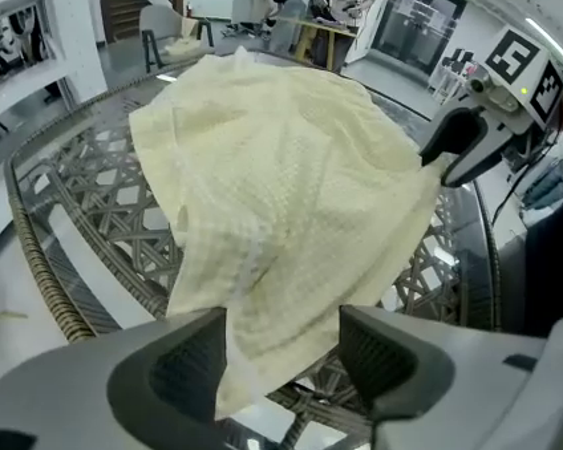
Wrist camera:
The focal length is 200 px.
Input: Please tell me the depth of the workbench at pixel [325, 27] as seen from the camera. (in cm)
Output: 88.6
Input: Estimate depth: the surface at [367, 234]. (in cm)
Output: 16.0
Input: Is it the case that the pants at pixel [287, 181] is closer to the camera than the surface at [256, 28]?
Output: Yes.
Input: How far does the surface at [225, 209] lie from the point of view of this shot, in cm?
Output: 13.4
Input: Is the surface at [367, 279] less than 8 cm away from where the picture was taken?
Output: No.
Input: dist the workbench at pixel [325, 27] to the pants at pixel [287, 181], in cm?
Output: 139.6
